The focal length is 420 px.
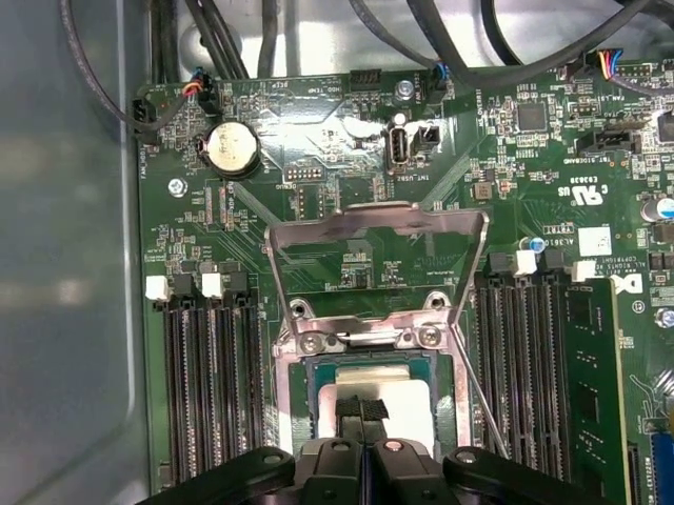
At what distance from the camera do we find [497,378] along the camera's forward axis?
16.6 centimetres

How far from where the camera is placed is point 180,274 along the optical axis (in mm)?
153

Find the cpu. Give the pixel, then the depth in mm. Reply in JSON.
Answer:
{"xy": [410, 404], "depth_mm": 159}

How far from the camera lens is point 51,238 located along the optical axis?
0.120 meters

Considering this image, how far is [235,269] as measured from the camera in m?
0.169

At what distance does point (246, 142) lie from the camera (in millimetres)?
165

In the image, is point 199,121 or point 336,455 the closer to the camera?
point 336,455

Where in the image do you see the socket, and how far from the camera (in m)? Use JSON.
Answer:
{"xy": [302, 413], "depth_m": 0.165}

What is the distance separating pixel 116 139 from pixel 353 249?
0.102m

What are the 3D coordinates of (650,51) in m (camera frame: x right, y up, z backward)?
(0.141, 0.093, -0.185)

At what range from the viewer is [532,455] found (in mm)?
164

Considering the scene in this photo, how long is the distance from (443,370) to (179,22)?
192mm

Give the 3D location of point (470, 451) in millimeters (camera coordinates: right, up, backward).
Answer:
(35, -51, -109)

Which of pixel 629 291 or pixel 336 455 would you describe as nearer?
pixel 336 455

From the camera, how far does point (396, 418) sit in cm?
15.9

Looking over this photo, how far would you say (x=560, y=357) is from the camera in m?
0.163

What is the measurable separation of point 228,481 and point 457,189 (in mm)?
133

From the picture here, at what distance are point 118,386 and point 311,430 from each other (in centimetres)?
7.4

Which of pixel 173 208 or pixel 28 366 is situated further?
pixel 173 208
